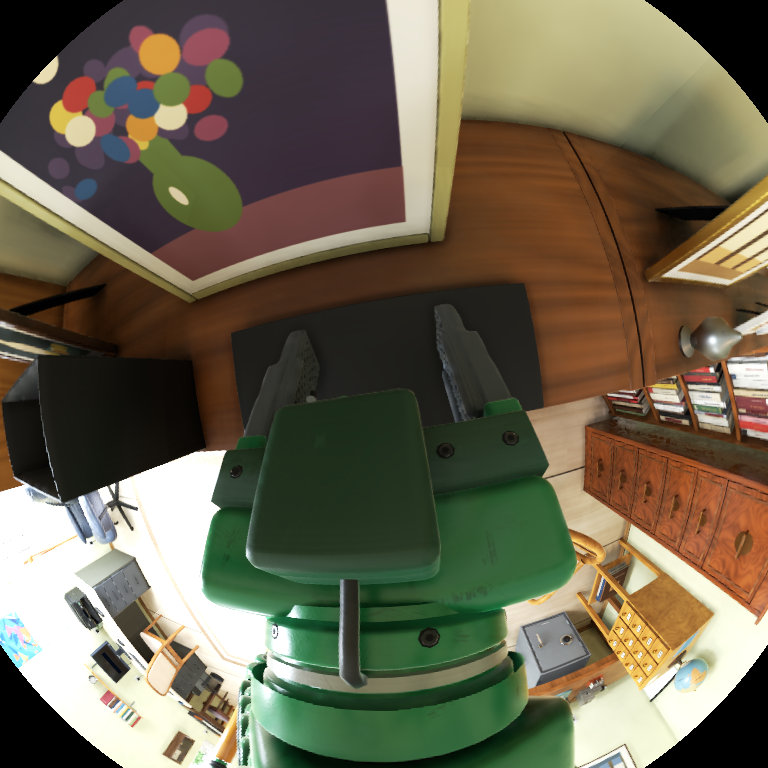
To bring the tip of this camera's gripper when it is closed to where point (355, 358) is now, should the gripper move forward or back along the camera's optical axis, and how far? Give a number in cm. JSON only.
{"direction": "forward", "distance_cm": 2.7}

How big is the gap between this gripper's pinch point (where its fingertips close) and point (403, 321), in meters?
0.034

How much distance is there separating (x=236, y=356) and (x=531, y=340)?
0.213 metres

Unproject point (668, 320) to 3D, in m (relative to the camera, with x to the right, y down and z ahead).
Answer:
(0.300, -0.067, 0.180)

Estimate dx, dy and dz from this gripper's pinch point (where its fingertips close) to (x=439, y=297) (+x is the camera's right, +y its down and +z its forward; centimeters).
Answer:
(4.3, -3.1, 2.1)

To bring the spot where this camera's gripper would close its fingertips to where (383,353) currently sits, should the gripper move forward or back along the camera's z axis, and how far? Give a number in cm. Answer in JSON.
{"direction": "forward", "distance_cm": 2.5}

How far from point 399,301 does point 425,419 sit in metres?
0.080

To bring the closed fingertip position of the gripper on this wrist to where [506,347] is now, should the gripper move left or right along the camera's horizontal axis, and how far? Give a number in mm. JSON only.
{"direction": "right", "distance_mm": 89}

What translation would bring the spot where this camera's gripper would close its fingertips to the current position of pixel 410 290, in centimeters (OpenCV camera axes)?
(2.6, -4.3, 4.4)

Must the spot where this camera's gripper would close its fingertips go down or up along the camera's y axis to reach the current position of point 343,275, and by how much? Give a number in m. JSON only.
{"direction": "up", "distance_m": 0.057}

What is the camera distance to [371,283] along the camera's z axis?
20.2cm

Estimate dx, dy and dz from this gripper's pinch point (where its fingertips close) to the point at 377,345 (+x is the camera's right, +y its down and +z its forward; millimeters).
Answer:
(2, 1, 25)

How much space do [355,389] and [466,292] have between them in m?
0.099

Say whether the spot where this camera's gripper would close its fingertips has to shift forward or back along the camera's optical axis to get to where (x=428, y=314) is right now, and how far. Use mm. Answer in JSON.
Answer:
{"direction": "forward", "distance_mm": 22}

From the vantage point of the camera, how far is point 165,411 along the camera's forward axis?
0.174 meters

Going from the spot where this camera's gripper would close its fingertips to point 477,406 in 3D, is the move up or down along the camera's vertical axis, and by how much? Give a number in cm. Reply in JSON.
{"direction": "down", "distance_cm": 3.4}

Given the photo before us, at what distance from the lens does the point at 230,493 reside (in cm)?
6.8

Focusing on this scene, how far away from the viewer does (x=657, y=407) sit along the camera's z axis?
35.19 inches

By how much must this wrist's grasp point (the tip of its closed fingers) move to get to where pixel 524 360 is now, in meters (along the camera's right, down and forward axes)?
(0.102, 0.010, 0.019)

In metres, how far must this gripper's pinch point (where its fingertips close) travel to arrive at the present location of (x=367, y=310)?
0.034
